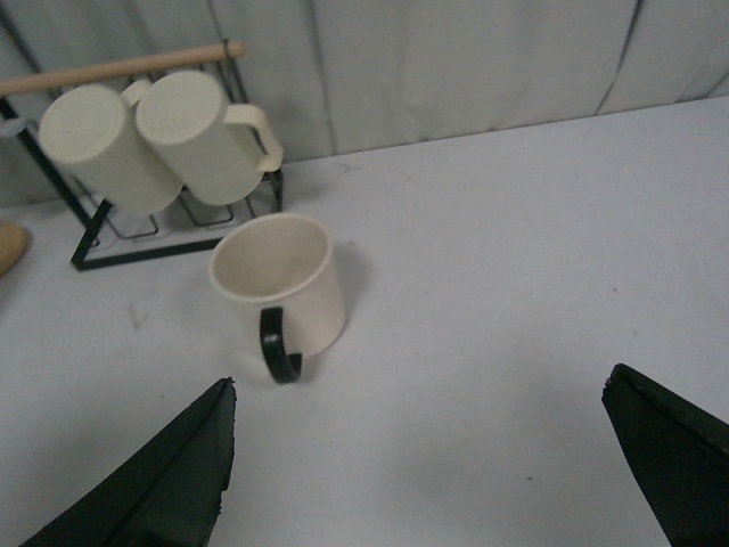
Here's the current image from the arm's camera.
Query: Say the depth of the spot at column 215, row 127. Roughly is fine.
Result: 37 cm
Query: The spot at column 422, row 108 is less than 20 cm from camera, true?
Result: no
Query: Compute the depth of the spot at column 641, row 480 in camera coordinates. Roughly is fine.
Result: 9 cm
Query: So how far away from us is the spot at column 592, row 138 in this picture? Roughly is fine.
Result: 57 cm
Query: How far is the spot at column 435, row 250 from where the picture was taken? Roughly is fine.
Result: 46 cm
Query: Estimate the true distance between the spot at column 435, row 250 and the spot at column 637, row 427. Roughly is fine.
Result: 38 cm
